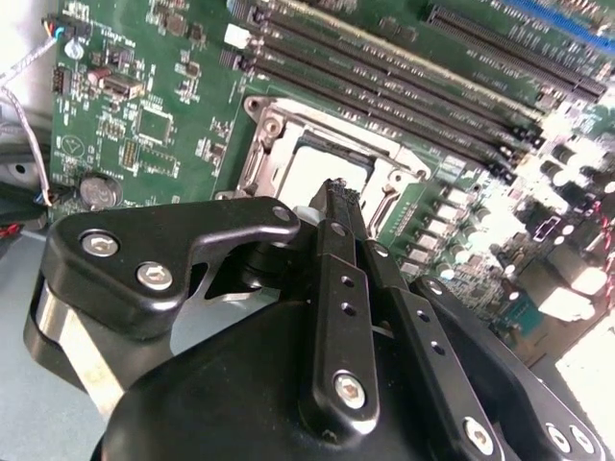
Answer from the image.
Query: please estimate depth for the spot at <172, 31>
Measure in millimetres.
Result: 172 mm
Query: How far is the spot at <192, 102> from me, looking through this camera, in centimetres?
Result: 18.9 cm
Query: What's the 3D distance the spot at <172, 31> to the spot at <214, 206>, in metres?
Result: 0.115 m
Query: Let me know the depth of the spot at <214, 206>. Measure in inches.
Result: 4.0 in
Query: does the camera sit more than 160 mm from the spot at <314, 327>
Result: no
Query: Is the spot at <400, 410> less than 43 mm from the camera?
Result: no
